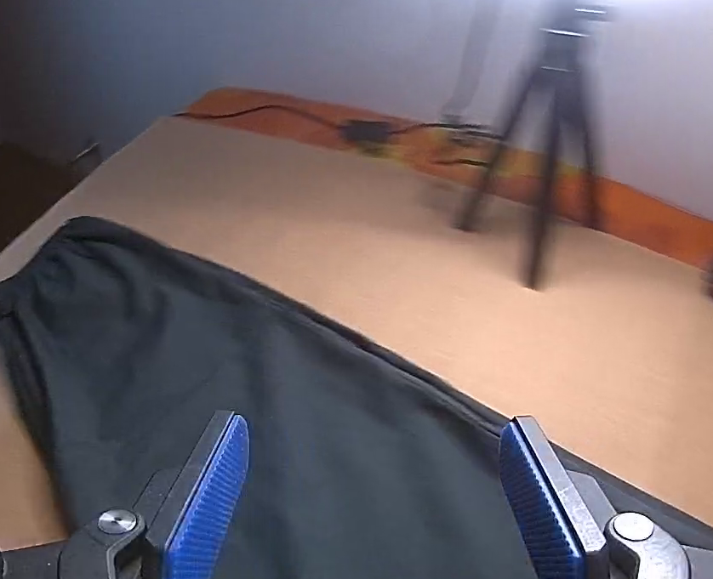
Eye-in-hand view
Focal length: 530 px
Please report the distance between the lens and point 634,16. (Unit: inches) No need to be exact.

13

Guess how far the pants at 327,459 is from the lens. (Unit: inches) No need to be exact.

12

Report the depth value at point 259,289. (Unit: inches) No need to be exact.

15

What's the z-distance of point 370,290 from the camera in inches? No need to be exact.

15

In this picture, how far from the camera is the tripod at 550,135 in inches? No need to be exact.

13

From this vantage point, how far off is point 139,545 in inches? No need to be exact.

3

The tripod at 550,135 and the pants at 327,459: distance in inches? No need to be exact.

10

